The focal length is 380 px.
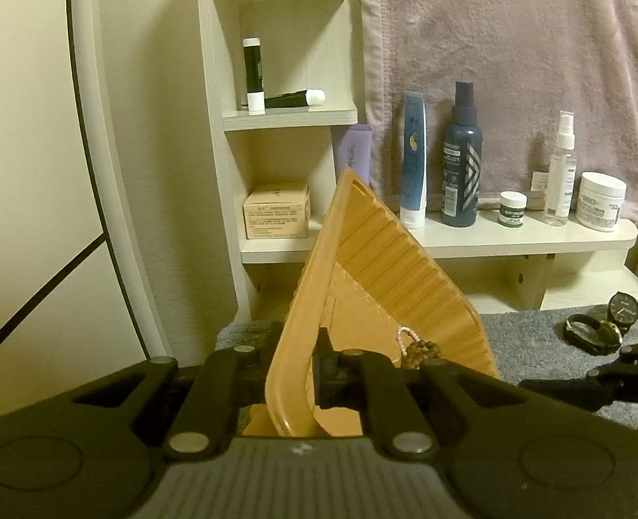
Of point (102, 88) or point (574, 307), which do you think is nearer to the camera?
point (102, 88)

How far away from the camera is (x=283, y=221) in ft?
1.231

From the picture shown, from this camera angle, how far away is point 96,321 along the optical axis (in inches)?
14.56

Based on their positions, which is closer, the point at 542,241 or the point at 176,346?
the point at 542,241

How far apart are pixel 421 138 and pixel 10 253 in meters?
0.400

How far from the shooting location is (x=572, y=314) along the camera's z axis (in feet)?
1.273

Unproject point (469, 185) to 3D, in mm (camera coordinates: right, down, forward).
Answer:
(154, -74, 359)

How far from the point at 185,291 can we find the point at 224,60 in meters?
0.315

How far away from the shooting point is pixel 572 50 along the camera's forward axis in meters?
0.302

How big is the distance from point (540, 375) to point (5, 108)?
567 millimetres

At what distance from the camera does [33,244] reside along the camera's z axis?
271mm

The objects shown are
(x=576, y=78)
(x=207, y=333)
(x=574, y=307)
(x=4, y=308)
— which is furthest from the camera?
(x=207, y=333)

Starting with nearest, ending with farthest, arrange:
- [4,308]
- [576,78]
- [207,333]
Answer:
[4,308] < [576,78] < [207,333]

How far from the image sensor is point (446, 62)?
1.068 feet

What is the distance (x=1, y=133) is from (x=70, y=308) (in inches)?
7.49

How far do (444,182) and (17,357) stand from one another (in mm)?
451

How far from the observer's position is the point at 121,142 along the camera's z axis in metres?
0.380

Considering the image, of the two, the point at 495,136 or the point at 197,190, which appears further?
the point at 197,190

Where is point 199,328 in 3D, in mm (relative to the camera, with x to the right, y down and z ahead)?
(-173, 101, 524)

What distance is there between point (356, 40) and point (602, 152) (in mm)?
320

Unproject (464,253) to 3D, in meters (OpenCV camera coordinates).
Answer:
(0.148, -0.005, 0.364)

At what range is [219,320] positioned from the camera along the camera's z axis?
519mm

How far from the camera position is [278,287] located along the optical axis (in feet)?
1.466
